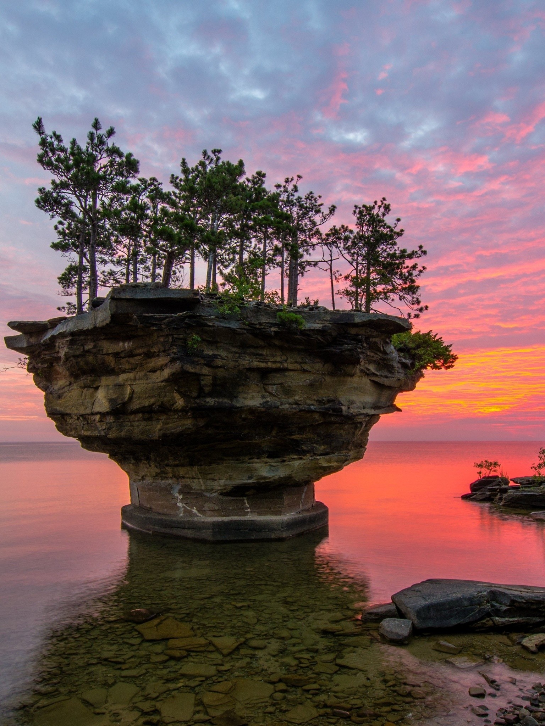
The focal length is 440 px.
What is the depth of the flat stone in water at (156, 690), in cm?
648.0
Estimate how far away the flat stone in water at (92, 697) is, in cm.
629.7
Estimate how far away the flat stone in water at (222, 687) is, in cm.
646.9
